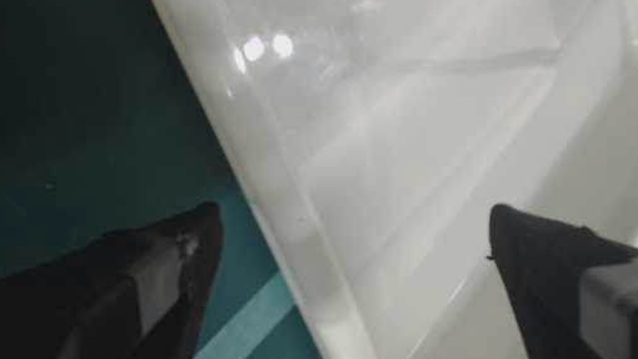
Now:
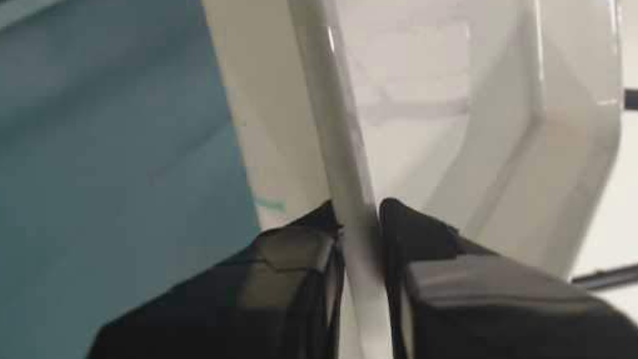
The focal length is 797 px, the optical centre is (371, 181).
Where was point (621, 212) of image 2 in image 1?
out of view
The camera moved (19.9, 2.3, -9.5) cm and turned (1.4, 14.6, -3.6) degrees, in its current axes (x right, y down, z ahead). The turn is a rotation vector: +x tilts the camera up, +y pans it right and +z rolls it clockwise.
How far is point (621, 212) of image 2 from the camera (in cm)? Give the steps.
Match in image 1: out of view, so can't triangulate
Depth by eye ≈ 144.8 cm
